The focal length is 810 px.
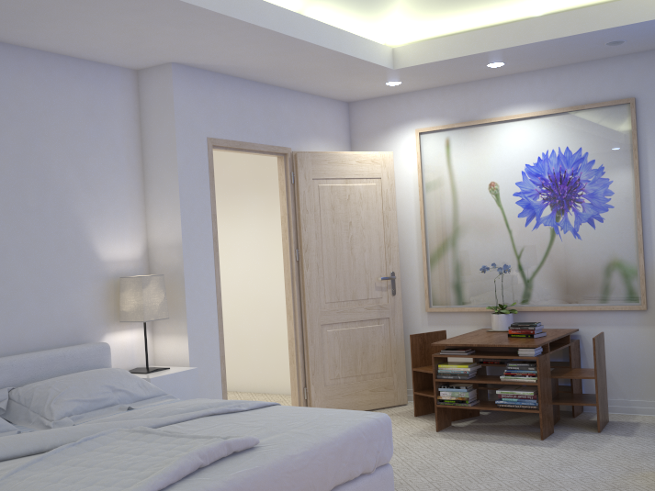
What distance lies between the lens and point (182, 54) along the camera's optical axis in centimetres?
492

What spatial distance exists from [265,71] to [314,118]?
99cm

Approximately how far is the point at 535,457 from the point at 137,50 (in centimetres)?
331

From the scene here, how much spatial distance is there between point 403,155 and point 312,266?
124 centimetres

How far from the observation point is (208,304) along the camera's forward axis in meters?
5.25

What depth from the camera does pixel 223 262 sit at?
7643mm

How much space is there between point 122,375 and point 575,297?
3.25 m

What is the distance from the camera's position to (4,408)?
13.2 feet

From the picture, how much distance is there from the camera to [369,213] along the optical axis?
250 inches

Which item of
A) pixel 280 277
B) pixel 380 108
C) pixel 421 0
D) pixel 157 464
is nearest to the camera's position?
pixel 157 464

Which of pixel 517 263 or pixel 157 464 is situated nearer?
pixel 157 464

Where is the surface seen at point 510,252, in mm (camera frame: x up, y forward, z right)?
(-55, 6101, 1373)

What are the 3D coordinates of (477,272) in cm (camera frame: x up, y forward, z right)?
(-21, 625, 115)

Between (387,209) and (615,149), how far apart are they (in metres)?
1.75

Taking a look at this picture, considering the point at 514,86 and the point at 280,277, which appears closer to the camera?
the point at 514,86

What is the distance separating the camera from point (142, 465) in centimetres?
288

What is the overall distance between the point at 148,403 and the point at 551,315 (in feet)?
10.0

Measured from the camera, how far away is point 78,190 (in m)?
4.81

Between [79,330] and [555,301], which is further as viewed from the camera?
[555,301]

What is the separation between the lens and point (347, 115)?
683 centimetres

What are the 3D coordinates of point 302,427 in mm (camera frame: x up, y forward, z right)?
(-782, 3488, -107)

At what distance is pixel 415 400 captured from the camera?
6008mm

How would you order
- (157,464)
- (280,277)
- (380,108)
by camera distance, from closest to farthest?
(157,464), (380,108), (280,277)
